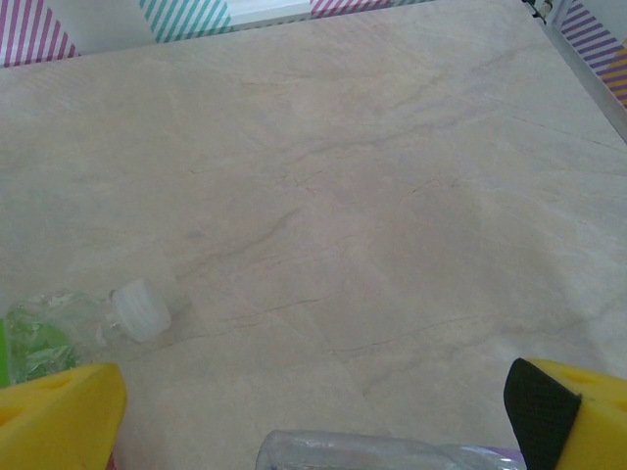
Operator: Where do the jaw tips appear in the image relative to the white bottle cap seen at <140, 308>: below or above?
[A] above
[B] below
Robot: B
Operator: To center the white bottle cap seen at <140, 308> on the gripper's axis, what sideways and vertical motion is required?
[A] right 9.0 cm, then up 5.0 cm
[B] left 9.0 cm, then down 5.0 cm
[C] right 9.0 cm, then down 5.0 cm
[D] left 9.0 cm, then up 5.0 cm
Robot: B
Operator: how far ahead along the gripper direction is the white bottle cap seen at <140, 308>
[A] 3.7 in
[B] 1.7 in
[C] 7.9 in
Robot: A
